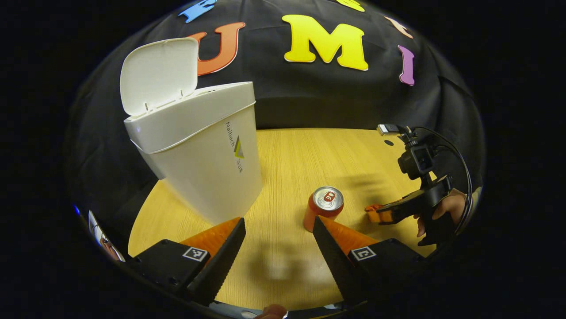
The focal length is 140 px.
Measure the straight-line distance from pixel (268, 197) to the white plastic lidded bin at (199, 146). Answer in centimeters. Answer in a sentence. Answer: Between pixel (268, 197) and the white plastic lidded bin at (199, 146), the distance is 23.7 cm.
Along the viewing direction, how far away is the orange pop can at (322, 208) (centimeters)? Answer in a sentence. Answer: From where the picture was taken, the orange pop can at (322, 208) is about 19.5 cm away.
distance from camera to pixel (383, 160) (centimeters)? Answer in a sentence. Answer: From the viewpoint of this photo, pixel (383, 160) is 43.1 cm away.
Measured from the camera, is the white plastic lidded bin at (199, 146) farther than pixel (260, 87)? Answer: nope
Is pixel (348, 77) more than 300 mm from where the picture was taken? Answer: yep
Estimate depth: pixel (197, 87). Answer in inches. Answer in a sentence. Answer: The camera sees pixel (197, 87) at a depth of 15.4 in.
